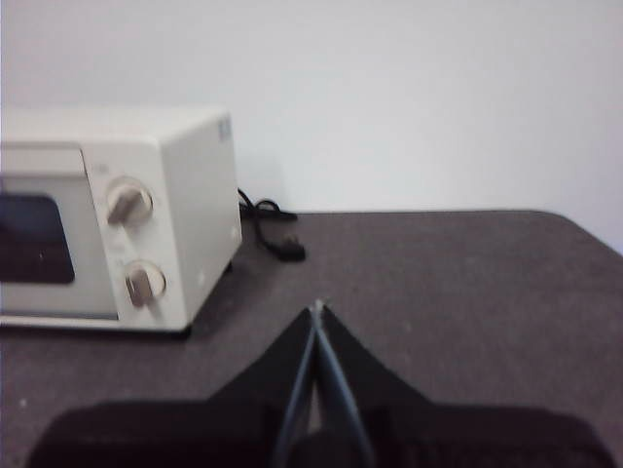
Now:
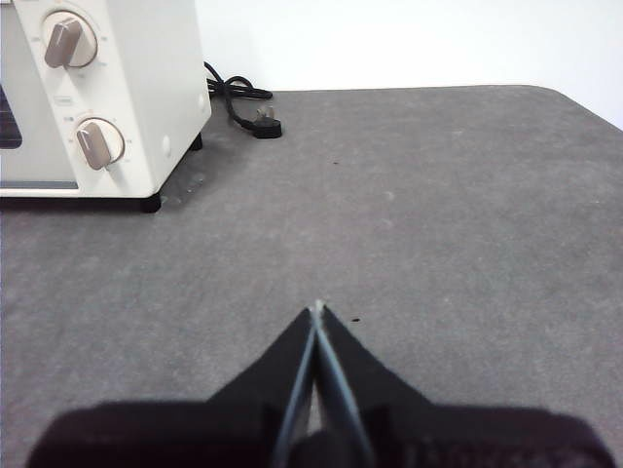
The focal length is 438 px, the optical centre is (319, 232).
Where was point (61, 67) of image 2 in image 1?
[119, 224]
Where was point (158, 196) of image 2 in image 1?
[189, 326]
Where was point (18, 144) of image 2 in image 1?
[70, 282]
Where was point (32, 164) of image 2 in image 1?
[81, 298]
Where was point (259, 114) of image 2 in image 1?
[284, 239]
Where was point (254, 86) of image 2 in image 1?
[281, 209]
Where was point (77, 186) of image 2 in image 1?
[118, 319]
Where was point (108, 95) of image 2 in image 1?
[156, 243]
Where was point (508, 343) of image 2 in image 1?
out of view
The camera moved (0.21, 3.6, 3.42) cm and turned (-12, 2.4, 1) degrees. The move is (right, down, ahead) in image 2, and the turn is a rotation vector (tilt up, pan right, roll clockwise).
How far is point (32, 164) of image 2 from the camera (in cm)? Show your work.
Match in image 1: (81, 298)
Lens distortion: small
Corrected for the turn = (81, 298) rotated by (12, -2.4, -1) degrees = (60, 211)
Parallax in y = 211 − 164 = 47 px
Pixels from centre = 211 − 232 = -21 px
Depth = (focal length × move down − pixels from centre × move ahead) ÷ parallax = (438 × 3.6 − (-21) × 3.42) ÷ 47 = (1576.8 − (-71.82)) ÷ 47 = 1648.62 ÷ 47 = 35.1 cm
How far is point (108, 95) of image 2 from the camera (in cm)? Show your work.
Match in image 1: (156, 243)
Lens distortion: small
Corrected for the turn = (156, 243) rotated by (12, -2.4, -1) degrees = (131, 153)
Parallax in y = 153 − 95 = 58 px
Pixels from centre = 153 − 232 = -79 px
Depth = (focal length × move down − pixels from centre × move ahead) ÷ parallax = (438 × 3.6 − (-79) × 3.42) ÷ 58 = (1576.8 − (-270.18)) ÷ 58 = 1846.98 ÷ 58 = 31.8 cm
